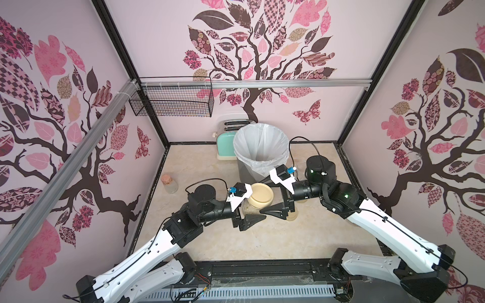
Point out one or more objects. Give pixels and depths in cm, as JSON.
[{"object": "mint green toaster", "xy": [225, 138], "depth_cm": 102.5}, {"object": "small jar pink lid", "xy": [170, 184], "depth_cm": 93.8}]
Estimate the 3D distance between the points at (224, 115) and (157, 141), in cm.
46.6
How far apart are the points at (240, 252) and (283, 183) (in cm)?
48.9
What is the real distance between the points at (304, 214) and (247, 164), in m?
0.402
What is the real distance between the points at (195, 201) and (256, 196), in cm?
23.5
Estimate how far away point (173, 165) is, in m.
1.114
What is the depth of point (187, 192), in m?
0.472
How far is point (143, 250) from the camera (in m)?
0.447
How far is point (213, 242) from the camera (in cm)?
84.1
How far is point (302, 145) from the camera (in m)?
1.244
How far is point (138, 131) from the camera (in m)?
0.956
